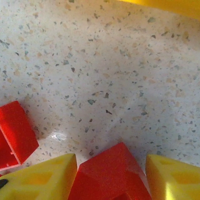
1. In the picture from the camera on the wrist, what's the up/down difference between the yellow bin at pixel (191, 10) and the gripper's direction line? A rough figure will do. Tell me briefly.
Approximately 8 centimeters up.
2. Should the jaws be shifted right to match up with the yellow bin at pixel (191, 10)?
yep
